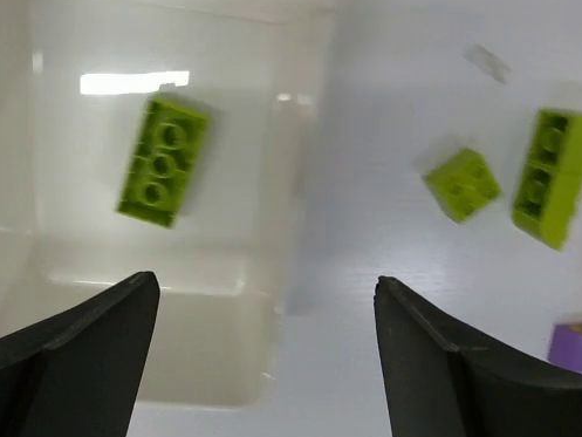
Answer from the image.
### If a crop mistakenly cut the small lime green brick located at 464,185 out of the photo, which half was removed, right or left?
Right

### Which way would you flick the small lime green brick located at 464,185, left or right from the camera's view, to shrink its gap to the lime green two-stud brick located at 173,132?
Left

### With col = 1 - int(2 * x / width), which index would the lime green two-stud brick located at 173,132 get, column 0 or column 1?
Column 1

